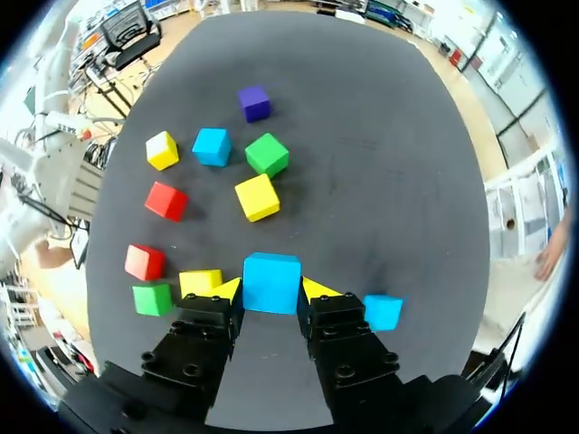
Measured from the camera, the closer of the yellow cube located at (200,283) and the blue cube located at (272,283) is the blue cube.
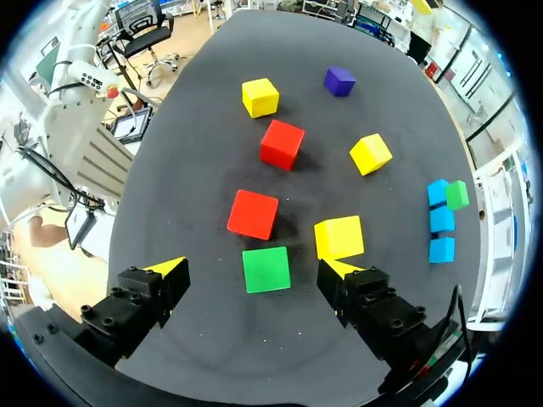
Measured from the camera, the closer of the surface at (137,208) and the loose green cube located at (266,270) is the loose green cube located at (266,270).
